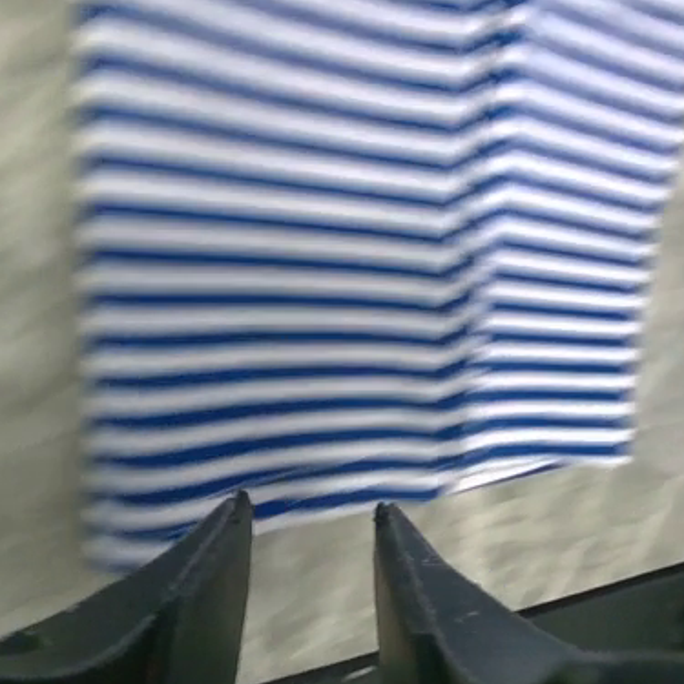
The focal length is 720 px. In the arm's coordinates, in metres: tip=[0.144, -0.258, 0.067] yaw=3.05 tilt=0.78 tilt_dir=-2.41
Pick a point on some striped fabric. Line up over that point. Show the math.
Striped fabric: pixel (373, 207)
Going straight down, the gripper lands at: (205, 439)
Offset right in the image: about 0.052 m
Offset up in the image: about 0.059 m
Image right, in the arm's axes = (cos(yaw), sin(yaw)) = (cos(3.05), sin(3.05)) = (-0.996, 0.091)
Image up, in the arm's axes = (-sin(yaw), cos(yaw)) = (-0.091, -0.996)
Move = offset right * image right + offset up * image up = 0.052 * (-0.996, 0.091) + 0.059 * (-0.091, -0.996) = (-0.057, -0.054) m
Target = tip + move = (0.144, -0.258) + (-0.057, -0.054) = (0.087, -0.312) m
Length of the move = sqrt((-0.057)^2 + (-0.054)^2) = 0.079 m
Lined up before the move (within 0.02 m)? 0.079 >= 0.02, so no
